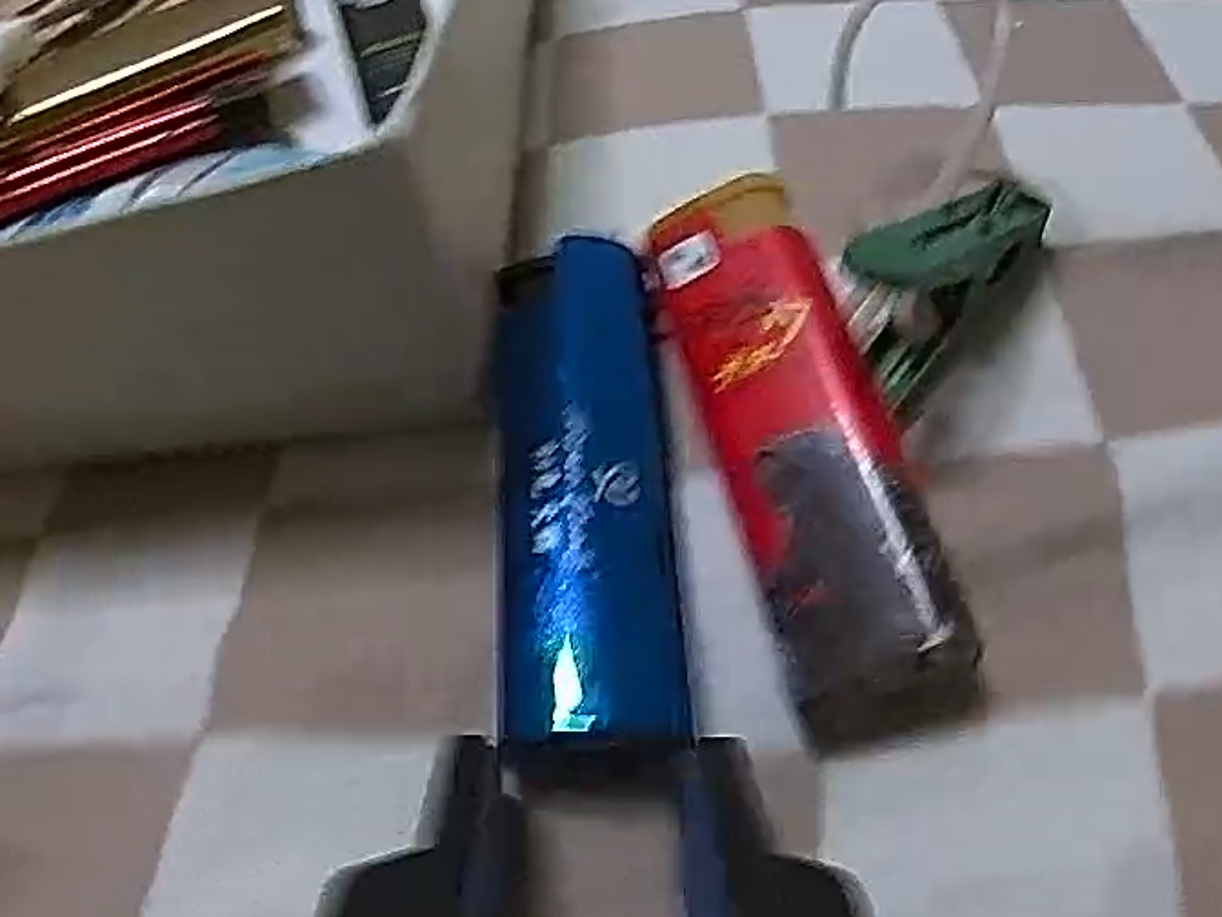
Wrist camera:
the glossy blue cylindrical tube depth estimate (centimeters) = 13.4
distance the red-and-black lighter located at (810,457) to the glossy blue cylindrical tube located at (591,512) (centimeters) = 2.7
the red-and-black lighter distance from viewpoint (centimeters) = 13.0
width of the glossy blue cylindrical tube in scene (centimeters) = 2.1
